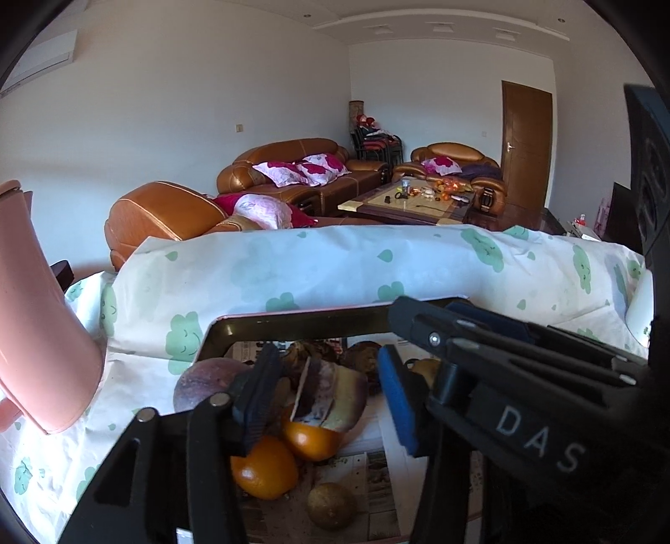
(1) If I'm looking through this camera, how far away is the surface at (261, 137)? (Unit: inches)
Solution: 99.5
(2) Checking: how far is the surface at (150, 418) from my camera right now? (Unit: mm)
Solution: 61
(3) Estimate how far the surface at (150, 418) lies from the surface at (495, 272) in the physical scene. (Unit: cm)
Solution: 27.6
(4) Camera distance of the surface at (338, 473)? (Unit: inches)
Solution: 4.8
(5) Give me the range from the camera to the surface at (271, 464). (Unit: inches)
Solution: 4.1
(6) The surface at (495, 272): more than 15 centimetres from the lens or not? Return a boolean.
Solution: true
